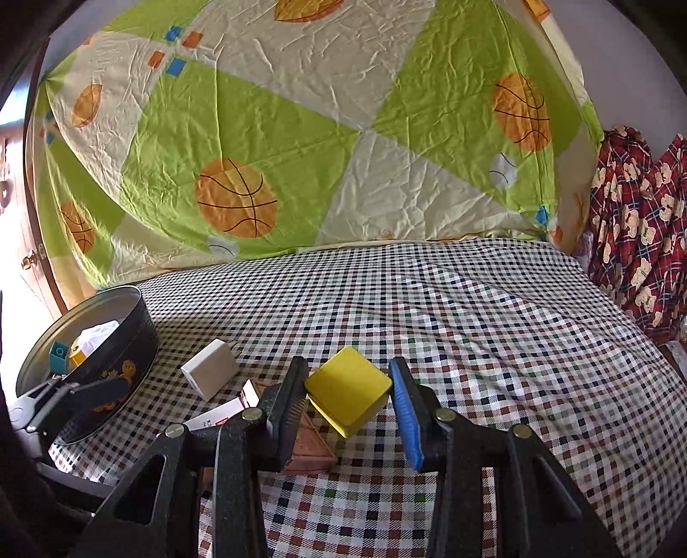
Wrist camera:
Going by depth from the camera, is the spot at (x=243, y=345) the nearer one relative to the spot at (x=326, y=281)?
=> yes
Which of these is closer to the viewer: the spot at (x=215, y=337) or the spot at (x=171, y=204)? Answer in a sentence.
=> Depth-wise, of the spot at (x=215, y=337) and the spot at (x=171, y=204), the nearer is the spot at (x=215, y=337).
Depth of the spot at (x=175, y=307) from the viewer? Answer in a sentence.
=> The z-distance from the camera to the spot at (x=175, y=307) is 373 mm.
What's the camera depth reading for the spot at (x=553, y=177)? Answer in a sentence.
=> The estimated depth of the spot at (x=553, y=177) from the camera is 352 mm.
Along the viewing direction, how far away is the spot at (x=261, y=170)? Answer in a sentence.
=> The image puts the spot at (x=261, y=170) at a depth of 395 mm.
